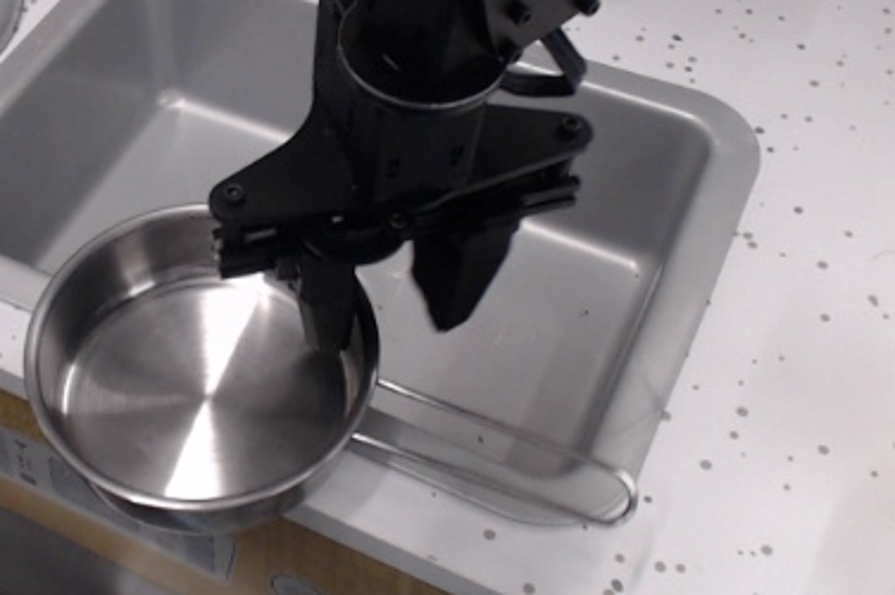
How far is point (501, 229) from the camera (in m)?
0.38
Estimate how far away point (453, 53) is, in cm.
32.3
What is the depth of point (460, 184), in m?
0.37
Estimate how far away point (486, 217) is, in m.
0.38
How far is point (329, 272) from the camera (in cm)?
37.5
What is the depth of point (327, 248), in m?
0.37
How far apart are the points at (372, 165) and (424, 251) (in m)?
0.07
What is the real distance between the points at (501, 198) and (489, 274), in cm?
2.5
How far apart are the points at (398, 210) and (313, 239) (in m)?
0.02
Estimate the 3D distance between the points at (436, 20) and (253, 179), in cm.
7.6
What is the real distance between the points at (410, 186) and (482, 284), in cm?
5.3
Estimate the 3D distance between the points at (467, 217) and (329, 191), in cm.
4.3
